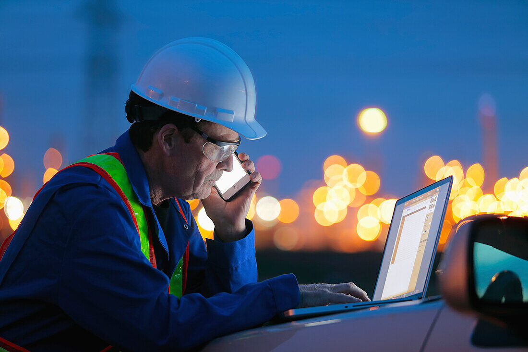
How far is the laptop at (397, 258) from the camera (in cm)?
337.8
